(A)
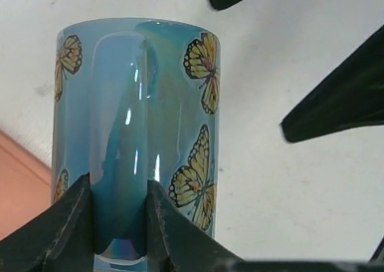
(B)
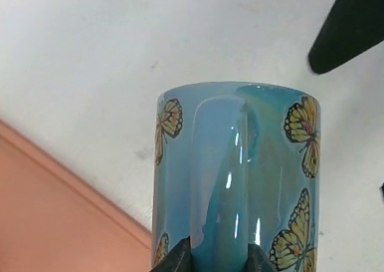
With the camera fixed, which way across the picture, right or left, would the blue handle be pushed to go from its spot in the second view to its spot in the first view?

Left

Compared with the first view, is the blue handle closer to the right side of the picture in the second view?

Yes

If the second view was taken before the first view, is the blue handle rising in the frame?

Yes

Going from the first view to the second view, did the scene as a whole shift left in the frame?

No

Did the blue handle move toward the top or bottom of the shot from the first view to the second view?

Bottom

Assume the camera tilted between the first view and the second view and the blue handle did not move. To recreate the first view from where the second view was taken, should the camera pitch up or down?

Down

